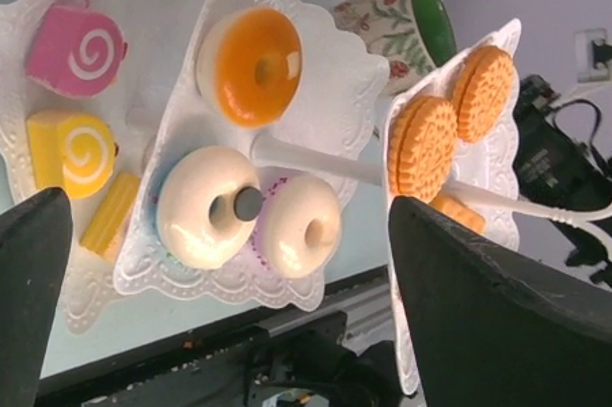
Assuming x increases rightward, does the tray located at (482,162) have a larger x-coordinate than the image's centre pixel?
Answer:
yes
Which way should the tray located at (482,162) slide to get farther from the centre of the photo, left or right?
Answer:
right
